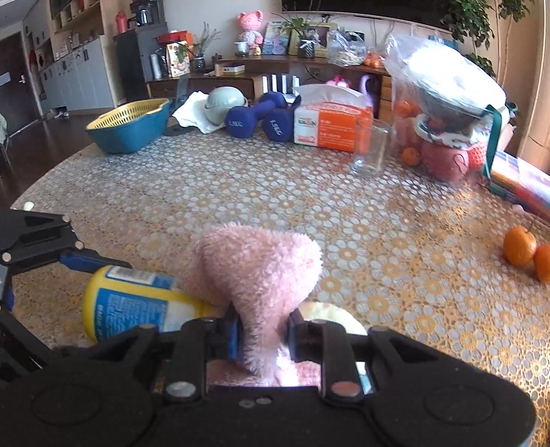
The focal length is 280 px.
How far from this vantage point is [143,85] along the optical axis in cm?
223.9

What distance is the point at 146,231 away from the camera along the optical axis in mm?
327

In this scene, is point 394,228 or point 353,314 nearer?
point 353,314

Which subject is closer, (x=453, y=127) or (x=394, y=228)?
(x=394, y=228)

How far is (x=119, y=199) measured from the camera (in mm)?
390

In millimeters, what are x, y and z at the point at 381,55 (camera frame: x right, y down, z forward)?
(652, -1034, 1391)

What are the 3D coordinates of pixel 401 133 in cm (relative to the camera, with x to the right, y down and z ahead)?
(22.5, -16.2, 44.4)

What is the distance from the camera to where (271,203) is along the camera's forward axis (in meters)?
0.361

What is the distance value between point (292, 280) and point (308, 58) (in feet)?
6.293

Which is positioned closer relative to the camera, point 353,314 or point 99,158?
point 353,314

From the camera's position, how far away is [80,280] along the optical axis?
0.265 m

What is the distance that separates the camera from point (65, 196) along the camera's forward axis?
1.370 ft

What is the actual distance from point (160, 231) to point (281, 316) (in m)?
0.264

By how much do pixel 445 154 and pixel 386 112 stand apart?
1.256 meters

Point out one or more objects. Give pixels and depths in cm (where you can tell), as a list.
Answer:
- orange tissue box (331, 124): 44.8 cm
- bagged fruit bowl (447, 100): 32.0 cm
- glass (370, 146)
- container (135, 299): 16.3 cm
- teal basket (130, 128): 47.1 cm
- table (308, 197): 37.1 cm

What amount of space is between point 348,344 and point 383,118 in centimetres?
166.2

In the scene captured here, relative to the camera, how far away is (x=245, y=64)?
5.945 ft

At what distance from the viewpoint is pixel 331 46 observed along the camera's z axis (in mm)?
1367
